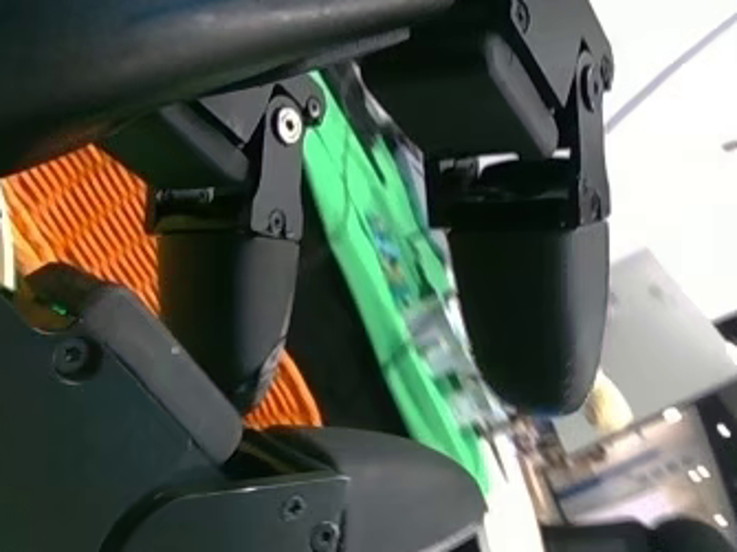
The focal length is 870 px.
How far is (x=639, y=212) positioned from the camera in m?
1.965

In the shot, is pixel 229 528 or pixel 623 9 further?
pixel 623 9

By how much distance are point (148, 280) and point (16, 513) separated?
0.454 m

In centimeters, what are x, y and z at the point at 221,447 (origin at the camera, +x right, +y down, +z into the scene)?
(-1.5, 1.8, 9.6)

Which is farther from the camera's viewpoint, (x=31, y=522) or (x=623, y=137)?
(x=623, y=137)

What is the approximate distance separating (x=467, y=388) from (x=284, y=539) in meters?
1.072

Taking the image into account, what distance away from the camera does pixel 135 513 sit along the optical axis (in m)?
0.090

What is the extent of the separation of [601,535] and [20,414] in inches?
82.28

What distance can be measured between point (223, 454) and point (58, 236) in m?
0.440

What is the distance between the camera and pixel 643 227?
1999 millimetres

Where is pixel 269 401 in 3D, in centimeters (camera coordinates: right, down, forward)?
(-6.1, 7.9, 56.7)

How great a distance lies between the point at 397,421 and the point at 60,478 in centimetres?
103.5

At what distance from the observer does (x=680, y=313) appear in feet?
4.901

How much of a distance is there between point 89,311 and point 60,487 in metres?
0.017

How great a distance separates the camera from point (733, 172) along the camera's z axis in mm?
1910

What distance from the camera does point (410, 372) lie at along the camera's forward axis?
3.515 feet

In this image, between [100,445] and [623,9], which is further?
[623,9]

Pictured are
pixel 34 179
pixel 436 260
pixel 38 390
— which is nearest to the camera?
pixel 38 390

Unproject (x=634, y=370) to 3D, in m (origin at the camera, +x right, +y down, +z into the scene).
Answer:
(0.453, 0.162, 1.432)

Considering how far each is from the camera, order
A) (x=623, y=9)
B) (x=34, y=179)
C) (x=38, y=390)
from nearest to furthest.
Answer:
1. (x=38, y=390)
2. (x=34, y=179)
3. (x=623, y=9)

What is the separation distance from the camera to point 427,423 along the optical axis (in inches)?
43.03

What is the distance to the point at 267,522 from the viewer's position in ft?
0.321

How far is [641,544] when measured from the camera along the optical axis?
194.6 cm
